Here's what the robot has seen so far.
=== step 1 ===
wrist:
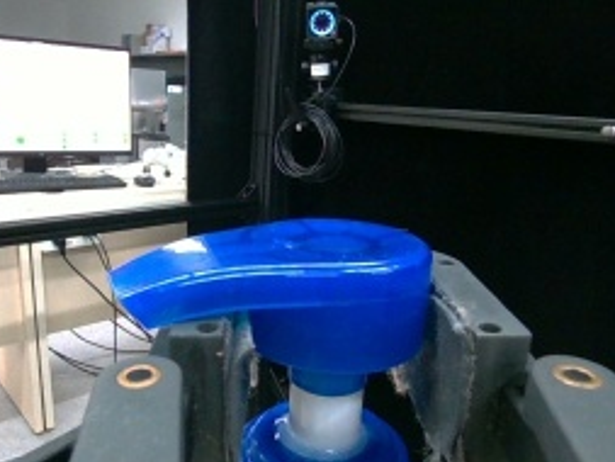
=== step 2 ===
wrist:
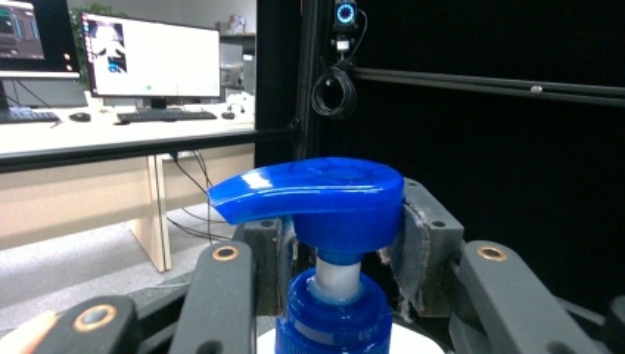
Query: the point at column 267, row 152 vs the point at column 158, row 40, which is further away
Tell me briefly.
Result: The point at column 158, row 40 is deeper.
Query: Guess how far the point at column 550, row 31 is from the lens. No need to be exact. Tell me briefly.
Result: I'd estimate 73 cm.
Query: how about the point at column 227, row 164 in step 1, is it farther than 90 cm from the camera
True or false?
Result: true
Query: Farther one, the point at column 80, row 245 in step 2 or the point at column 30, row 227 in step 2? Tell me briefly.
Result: It would be the point at column 80, row 245 in step 2.
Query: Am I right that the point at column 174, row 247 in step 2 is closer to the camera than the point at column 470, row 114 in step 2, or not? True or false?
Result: false
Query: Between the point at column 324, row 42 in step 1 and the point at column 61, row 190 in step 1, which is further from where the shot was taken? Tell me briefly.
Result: The point at column 61, row 190 in step 1 is farther.
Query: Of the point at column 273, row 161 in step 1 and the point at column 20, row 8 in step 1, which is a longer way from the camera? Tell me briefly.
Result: I think the point at column 20, row 8 in step 1.
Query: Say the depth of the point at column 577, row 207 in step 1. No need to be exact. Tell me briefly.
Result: Estimated at 92 cm.
